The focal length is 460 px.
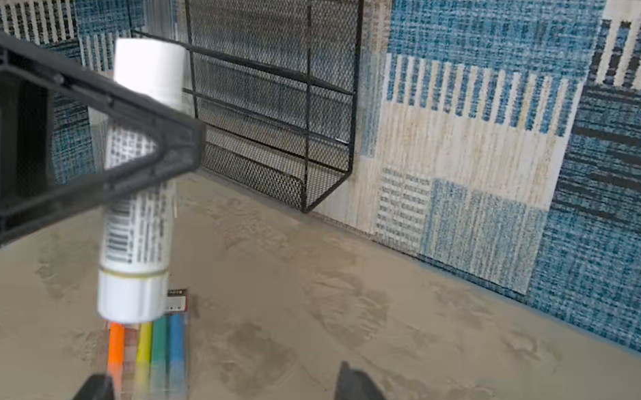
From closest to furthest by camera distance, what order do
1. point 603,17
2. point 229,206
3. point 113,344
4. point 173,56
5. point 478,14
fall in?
1. point 173,56
2. point 113,344
3. point 603,17
4. point 478,14
5. point 229,206

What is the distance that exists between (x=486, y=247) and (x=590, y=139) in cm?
17.0

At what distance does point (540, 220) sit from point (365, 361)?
267mm

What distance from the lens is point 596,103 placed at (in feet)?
1.779

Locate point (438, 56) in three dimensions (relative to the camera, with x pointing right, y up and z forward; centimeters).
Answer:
(13.9, 16.8, 59.4)

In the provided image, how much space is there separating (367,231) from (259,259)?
0.183 m

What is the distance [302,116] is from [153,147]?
58.3 cm

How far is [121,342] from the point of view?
47.6cm

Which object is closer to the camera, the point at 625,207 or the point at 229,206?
the point at 625,207

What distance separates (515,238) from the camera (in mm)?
636

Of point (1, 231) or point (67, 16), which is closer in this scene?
point (1, 231)

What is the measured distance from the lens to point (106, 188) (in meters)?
0.135

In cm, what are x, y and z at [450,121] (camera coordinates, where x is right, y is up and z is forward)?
(15.6, 9.6, 61.9)

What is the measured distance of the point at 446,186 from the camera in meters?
0.653

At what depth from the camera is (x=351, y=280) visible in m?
0.624

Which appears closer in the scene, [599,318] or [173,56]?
[173,56]

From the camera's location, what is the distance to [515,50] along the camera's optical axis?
0.554m

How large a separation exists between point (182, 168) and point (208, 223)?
57.0cm

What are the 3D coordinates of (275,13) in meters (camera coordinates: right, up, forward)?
(-0.068, 0.261, 0.666)

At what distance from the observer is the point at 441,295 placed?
0.621m

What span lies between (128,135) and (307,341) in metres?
0.422

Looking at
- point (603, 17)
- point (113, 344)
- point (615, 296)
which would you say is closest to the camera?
point (113, 344)

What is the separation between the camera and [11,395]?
41.8 centimetres
